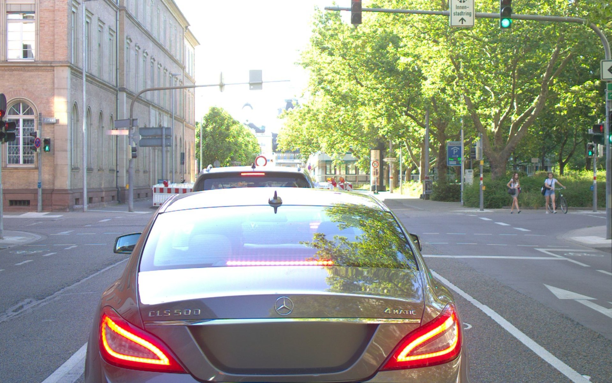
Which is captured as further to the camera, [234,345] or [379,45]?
[379,45]

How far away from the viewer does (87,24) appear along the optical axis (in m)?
46.8

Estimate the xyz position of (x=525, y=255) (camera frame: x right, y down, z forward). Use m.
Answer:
(4.35, 1.31, 21.42)

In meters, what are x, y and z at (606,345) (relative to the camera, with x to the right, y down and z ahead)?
(2.79, 1.45, 10.06)

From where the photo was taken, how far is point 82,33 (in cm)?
4533

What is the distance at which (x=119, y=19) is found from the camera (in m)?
54.3

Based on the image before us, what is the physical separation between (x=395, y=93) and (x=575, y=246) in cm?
4666

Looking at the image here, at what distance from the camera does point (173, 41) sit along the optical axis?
241ft

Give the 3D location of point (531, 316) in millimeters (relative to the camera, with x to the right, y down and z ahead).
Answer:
(2513, 1410, 12073)

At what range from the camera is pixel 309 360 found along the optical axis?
4.56 m

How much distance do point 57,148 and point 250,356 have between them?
40.6m

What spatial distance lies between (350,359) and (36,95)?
136 ft

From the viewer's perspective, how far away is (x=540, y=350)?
9804 mm

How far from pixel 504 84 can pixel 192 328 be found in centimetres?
4974

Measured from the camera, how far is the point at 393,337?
15.1 feet

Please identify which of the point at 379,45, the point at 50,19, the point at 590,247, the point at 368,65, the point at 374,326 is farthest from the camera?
the point at 368,65

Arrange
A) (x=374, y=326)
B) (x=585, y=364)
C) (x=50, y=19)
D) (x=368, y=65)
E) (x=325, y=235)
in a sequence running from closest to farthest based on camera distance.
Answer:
1. (x=374, y=326)
2. (x=325, y=235)
3. (x=585, y=364)
4. (x=50, y=19)
5. (x=368, y=65)

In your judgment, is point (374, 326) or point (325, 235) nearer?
point (374, 326)

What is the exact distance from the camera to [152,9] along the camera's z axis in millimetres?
63904

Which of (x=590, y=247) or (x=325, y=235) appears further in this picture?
(x=590, y=247)

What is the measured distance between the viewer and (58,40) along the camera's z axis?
145 ft

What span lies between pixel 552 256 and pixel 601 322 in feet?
32.2

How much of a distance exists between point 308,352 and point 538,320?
7653 mm
